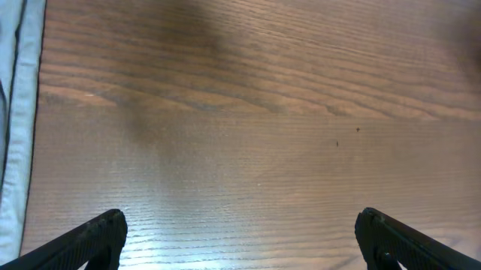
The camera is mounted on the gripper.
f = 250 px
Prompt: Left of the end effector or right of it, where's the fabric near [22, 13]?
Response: left

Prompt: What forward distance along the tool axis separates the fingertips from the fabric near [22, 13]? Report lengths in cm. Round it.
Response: 16 centimetres

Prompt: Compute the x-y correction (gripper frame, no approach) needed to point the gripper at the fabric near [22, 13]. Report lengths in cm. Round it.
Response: left 19 centimetres / up 7 centimetres

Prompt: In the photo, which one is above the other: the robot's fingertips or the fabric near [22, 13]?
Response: the fabric near [22, 13]

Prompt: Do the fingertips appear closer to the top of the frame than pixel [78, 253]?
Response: yes

